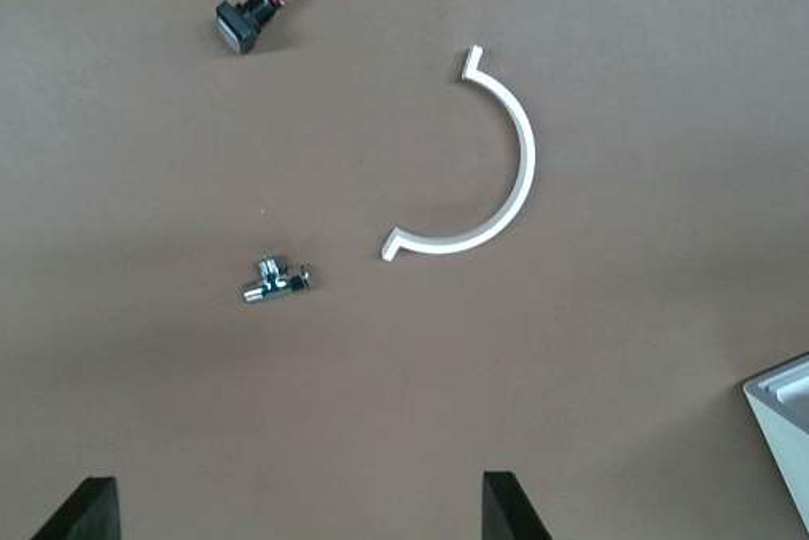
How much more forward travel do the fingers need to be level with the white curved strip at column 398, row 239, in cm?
38.5 cm.

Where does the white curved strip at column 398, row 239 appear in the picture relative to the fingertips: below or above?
Above.

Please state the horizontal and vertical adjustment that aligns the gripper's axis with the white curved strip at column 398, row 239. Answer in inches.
Right: 2.3 in; up: 1.7 in.

